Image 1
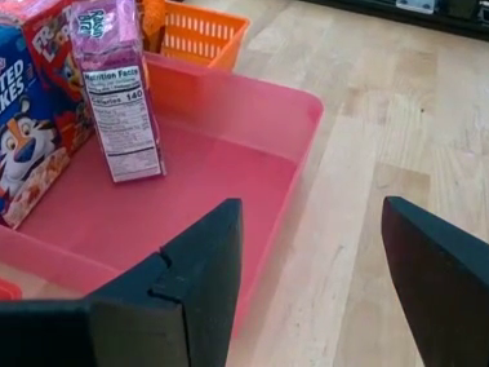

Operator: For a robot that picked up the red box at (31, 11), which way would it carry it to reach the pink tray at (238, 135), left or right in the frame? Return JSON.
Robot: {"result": "right"}
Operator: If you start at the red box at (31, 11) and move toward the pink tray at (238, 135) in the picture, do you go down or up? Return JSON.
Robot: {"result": "down"}
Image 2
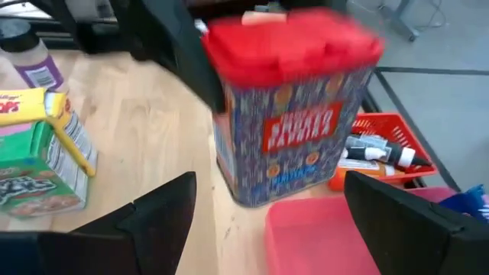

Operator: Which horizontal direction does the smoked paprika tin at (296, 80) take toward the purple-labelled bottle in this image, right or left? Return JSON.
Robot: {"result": "left"}
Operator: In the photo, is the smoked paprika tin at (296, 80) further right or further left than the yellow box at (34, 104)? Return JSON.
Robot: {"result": "right"}
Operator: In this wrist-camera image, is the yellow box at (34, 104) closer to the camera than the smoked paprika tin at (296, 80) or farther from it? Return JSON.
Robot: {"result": "farther"}
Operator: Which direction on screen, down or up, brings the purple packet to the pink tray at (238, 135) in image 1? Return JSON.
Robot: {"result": "down"}
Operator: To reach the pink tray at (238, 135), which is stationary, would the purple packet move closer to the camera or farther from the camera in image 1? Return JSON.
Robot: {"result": "farther"}
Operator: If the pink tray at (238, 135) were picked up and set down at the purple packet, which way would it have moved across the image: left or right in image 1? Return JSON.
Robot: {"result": "left"}
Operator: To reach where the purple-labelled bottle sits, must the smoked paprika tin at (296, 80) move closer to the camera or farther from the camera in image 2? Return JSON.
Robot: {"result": "farther"}
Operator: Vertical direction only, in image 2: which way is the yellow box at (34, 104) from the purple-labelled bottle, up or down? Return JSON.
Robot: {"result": "down"}
